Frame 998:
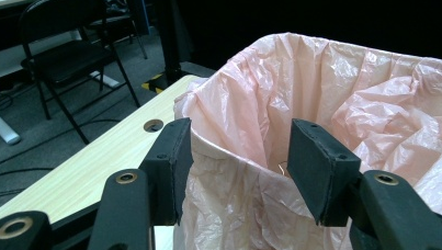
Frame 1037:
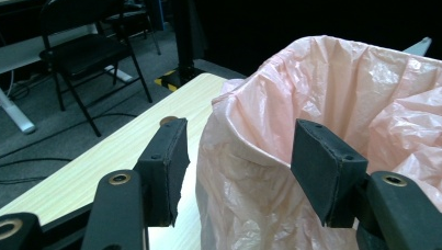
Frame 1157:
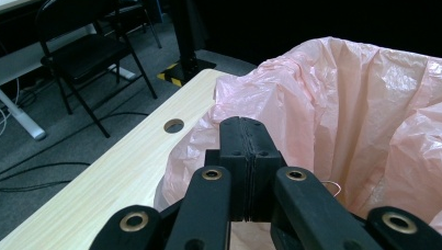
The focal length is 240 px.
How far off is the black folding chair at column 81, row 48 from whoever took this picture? About 1.41 meters
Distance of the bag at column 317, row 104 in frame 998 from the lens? About 0.24 meters
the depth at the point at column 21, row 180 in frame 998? About 1.25 meters
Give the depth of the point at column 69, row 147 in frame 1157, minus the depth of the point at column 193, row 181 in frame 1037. 0.99 meters
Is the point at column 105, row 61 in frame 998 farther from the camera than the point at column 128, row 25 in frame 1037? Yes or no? No
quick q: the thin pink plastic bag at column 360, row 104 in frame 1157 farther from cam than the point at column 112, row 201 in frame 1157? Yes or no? No
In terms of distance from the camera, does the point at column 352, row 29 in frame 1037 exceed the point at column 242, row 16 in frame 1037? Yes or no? No
